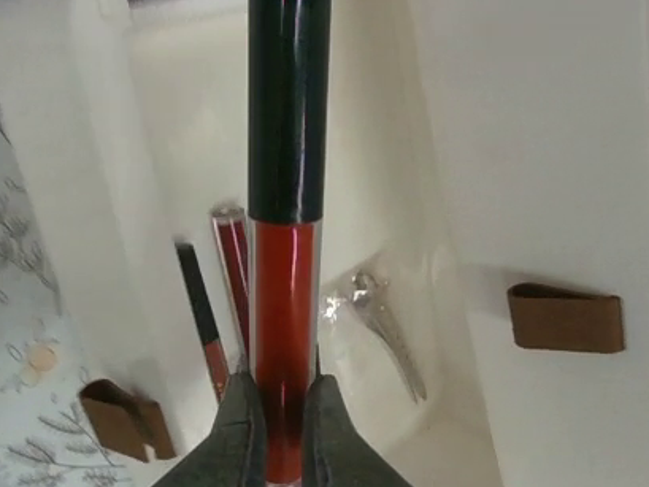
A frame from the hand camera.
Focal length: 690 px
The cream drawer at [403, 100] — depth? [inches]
12.1
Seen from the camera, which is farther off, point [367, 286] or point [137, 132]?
point [367, 286]
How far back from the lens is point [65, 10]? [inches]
6.4
